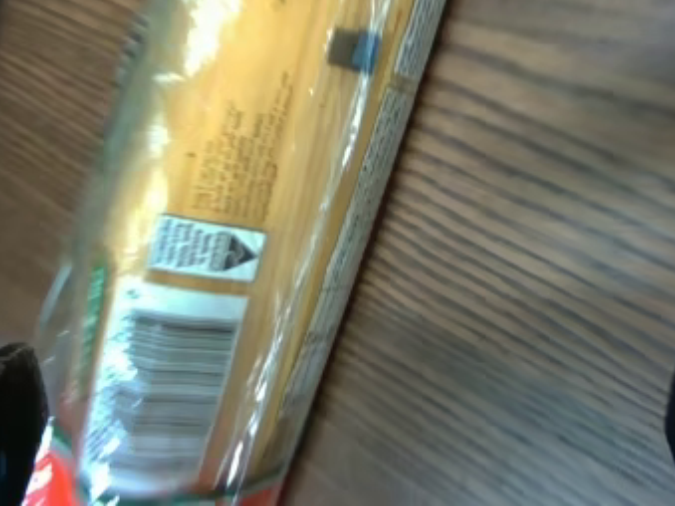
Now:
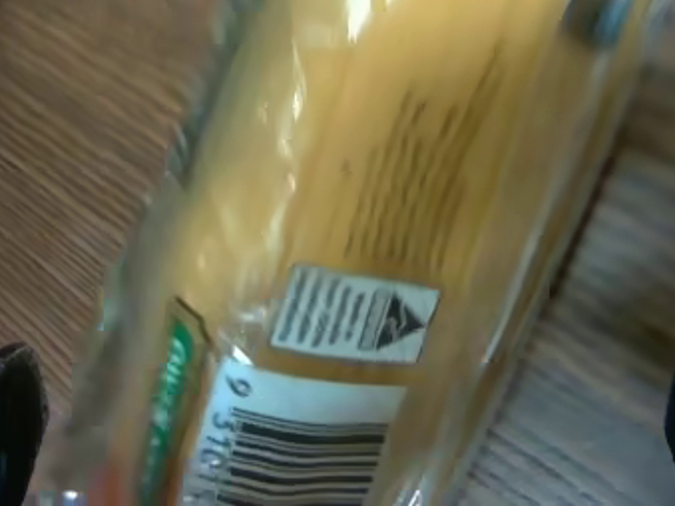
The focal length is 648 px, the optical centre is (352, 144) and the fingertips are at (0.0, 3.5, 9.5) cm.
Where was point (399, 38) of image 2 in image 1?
[217, 75]
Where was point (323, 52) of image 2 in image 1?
[170, 86]
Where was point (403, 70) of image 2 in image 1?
[223, 94]
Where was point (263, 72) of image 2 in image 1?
[140, 99]
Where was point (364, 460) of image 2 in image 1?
[220, 343]
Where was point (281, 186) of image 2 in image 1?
[150, 166]
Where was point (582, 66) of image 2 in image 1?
[352, 84]
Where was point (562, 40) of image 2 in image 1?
[333, 69]
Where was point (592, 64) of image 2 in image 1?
[359, 82]
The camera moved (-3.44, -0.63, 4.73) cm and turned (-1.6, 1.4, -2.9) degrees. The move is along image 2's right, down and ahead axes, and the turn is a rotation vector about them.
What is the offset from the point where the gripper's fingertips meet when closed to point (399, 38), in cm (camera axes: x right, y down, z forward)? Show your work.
Same point in image 1: (217, 75)
Lens distortion: small
Without the rotation = (217, 75) rotated by (1.6, -1.4, 2.9) degrees = (204, 49)
Shift in x = 204 - 399 = -195 px
Pixels from centre = 204 - 352 = -148 px
Depth = (focal length · move right - pixels from centre · move ahead) / shift = (648 · (-3.44) - (-148) · 4.73) / (-195) = (-2229.12 - (-700.04)) / (-195) = -1529.08 / (-195) = 7.8 cm
Right of the camera = (x - centre x) · depth / focal length = (399 - 352) · 7.8 / 648 = 0.6 cm
Down from the camera = (y - centre y) · depth / focal length = (38 - 144) · 7.8 / 648 = -1.3 cm
From the fingertips = (right, down, depth) - fingertips = (0.6, -1.3, 7.8) - (0.0, 3.5, 9.5) = (0.6, -4.8, -1.7) cm
Between the fingers? no
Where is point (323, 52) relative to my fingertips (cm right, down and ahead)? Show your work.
Same point in image 1: (170, 86)
Lens distortion: small
Without the rotation = (170, 86) rotated by (1.6, -1.4, 2.9) degrees = (156, 58)
Shift in x = 156 - 323 = -167 px
Pixels from centre = 156 - 352 = -196 px
Depth = (focal length · move right - pixels from centre · move ahead) / shift = (648 · (-3.44) - (-196) · 4.73) / (-167) = (-2229.12 - (-927.08)) / (-167) = -1302.04 / (-167) = 7.8 cm
Right of the camera = (x - centre x) · depth / focal length = (323 - 352) · 7.8 / 648 = -0.3 cm
Down from the camera = (y - centre y) · depth / focal length = (52 - 144) · 7.8 / 648 = -1.1 cm
From the fingertips = (right, down, depth) - fingertips = (-0.3, -1.1, 7.8) - (0.0, 3.5, 9.5) = (-0.3, -4.6, -1.7) cm
Between the fingers? no
